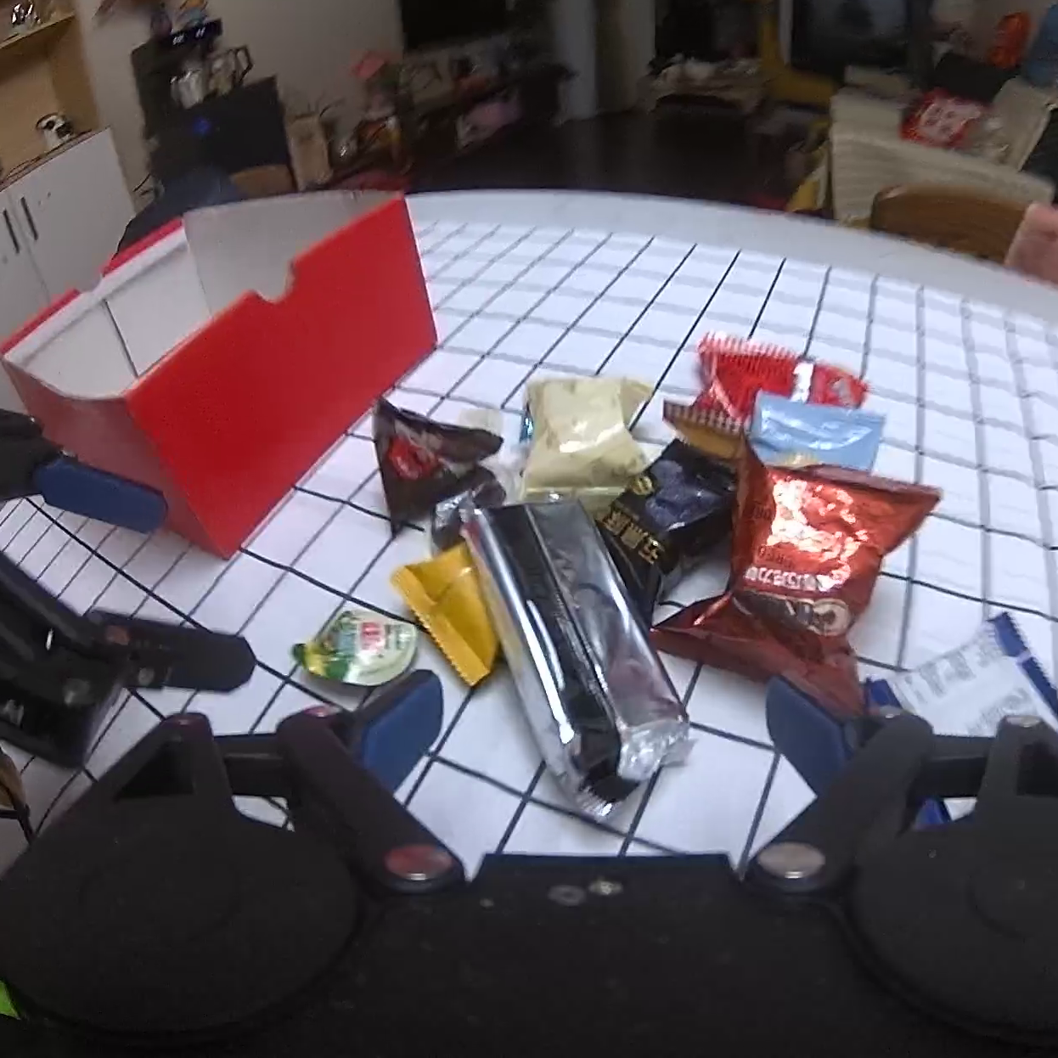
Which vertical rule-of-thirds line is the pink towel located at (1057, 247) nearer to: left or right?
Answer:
right
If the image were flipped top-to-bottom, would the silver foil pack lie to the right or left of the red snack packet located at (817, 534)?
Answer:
left
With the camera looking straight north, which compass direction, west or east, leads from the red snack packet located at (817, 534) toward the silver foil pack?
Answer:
west
